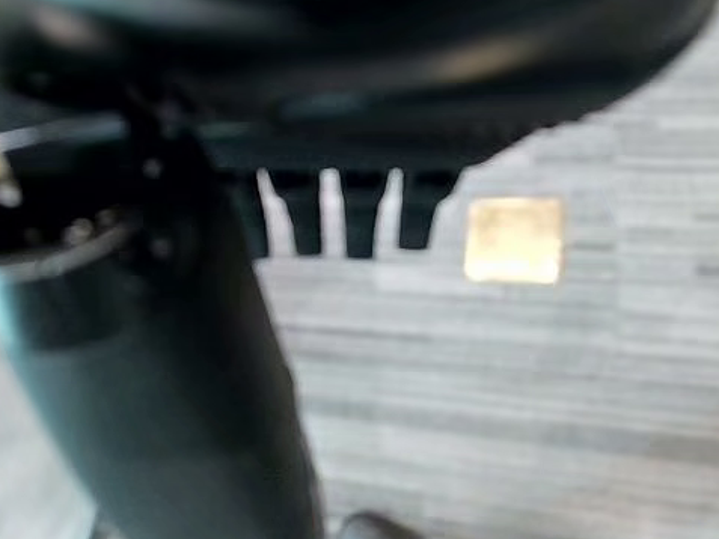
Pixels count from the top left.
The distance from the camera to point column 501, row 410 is 22.9 inches.
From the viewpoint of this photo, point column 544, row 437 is 22.2 inches away.
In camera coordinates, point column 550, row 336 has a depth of 22.9 inches.
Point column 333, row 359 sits 25.5 inches from the camera.
